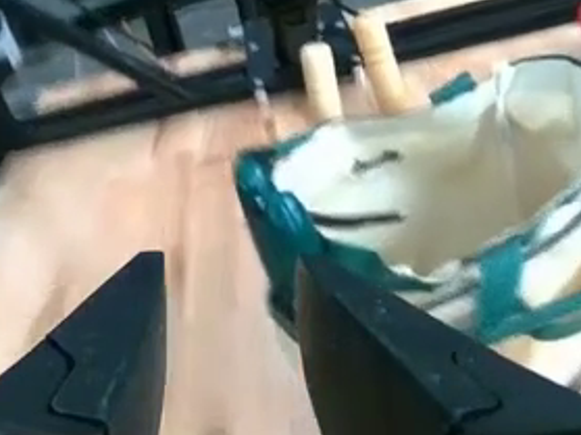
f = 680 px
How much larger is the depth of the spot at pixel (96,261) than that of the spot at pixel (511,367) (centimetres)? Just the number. 49.1
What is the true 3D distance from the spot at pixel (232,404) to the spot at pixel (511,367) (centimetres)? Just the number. 36.7
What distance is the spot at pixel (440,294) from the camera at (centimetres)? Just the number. 25.6
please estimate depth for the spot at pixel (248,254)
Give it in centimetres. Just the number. 53.6
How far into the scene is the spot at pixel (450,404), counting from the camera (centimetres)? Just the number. 6.5
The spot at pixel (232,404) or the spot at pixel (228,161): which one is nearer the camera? spot at pixel (232,404)
